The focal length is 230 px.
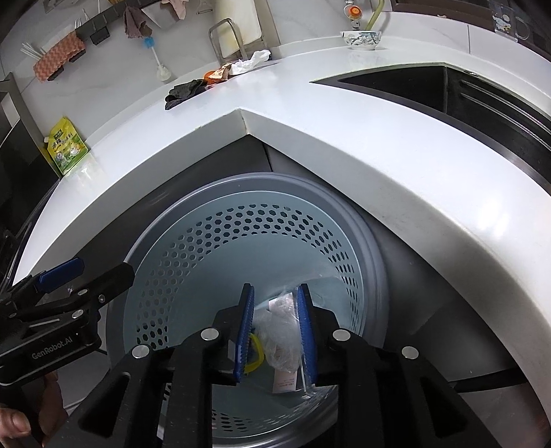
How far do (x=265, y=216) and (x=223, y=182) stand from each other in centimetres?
6.6

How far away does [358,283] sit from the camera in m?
0.17

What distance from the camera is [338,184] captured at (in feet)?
0.49

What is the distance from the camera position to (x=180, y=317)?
0.895 ft

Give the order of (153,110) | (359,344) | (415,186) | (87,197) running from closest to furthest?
1. (359,344)
2. (415,186)
3. (87,197)
4. (153,110)

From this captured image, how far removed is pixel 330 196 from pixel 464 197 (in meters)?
0.12

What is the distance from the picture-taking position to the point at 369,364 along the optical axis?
0.06m

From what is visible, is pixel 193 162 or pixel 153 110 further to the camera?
pixel 153 110

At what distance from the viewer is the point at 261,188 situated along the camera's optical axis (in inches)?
9.46

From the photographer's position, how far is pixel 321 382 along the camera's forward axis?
0.06 metres

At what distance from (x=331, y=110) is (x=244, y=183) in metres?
0.12

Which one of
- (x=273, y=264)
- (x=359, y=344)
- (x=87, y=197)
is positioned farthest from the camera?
(x=273, y=264)

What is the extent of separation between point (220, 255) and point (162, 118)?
26.6cm

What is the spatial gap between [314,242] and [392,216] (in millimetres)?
145

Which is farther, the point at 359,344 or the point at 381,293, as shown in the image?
the point at 381,293

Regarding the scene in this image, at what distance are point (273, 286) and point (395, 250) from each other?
259mm

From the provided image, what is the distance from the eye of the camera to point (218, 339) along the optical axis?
7.1 centimetres

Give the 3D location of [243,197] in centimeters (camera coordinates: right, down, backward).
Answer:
(-3.6, -3.0, -25.6)

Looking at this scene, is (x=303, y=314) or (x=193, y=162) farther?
(x=193, y=162)

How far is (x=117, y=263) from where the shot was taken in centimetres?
25.5

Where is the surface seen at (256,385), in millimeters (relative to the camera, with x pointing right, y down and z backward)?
(-29, 247, -283)

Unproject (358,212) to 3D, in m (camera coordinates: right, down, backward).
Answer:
(0.067, -0.010, -0.174)

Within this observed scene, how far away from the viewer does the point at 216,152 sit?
25.4 cm
